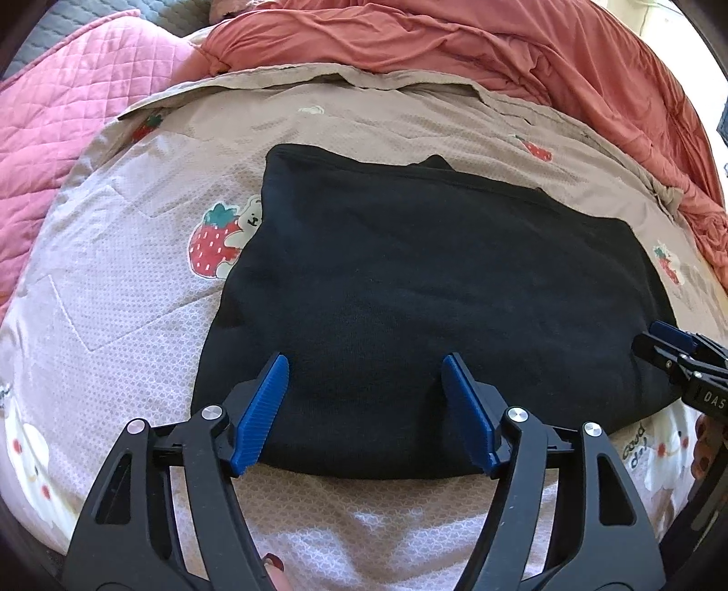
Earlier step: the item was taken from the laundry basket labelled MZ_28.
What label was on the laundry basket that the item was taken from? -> The label was MZ_28.
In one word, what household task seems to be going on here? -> Folding
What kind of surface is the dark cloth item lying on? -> It is lying on a pale fabric sheet printed with strawberries and cartoon animals.
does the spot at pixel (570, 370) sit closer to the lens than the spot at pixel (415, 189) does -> Yes.
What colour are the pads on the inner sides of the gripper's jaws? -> The pads are blue.
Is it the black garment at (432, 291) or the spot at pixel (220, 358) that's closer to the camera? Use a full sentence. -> Between the black garment at (432, 291) and the spot at pixel (220, 358), the one that comes first in depth is the spot at pixel (220, 358).
